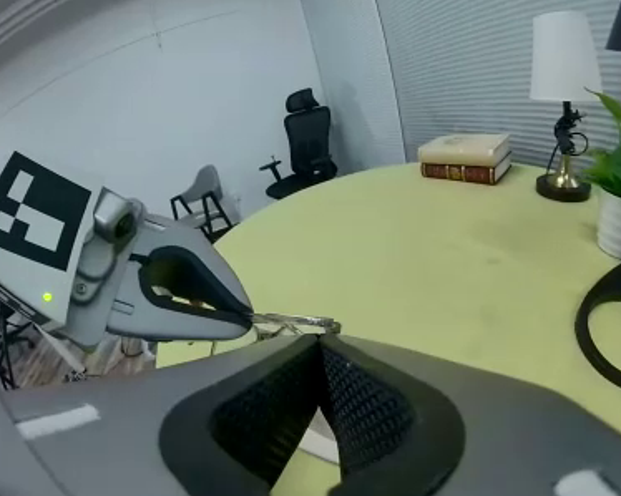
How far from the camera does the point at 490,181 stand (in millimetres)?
522

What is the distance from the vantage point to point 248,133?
2.162m

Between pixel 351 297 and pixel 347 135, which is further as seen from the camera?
pixel 347 135

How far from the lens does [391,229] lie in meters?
0.493

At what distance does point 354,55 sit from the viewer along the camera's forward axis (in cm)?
131.3

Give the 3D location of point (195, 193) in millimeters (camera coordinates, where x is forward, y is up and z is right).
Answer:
(2026, 449, -1001)

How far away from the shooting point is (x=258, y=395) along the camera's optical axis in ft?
0.251

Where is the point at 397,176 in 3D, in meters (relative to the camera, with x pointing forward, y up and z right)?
(0.748, 0.223, 0.279)

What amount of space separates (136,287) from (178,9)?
2.756 meters

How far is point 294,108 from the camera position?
6.560 ft

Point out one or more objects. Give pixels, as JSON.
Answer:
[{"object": "glasses", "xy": [286, 320]}]

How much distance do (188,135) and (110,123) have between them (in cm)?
78.8

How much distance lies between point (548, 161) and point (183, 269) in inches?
38.27

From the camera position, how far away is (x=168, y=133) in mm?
1997

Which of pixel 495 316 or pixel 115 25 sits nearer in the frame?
pixel 495 316

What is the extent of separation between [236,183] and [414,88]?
1843 mm

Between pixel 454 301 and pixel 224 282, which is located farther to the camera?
pixel 454 301

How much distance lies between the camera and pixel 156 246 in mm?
168
